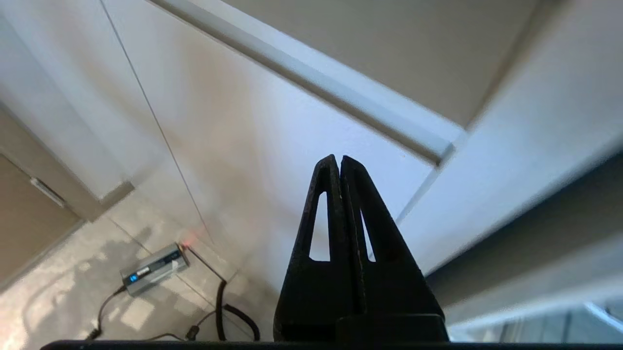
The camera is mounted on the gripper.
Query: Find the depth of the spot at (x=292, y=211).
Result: 0.594 m
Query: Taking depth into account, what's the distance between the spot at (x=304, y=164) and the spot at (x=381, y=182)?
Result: 0.121 m
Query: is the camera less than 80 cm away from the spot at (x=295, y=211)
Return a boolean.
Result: True
